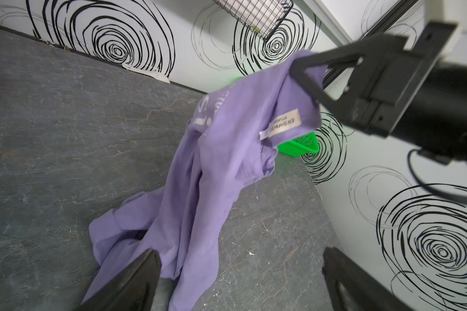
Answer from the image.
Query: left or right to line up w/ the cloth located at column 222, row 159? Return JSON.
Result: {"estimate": "left"}
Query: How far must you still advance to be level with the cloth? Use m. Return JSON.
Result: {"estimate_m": 0.111}
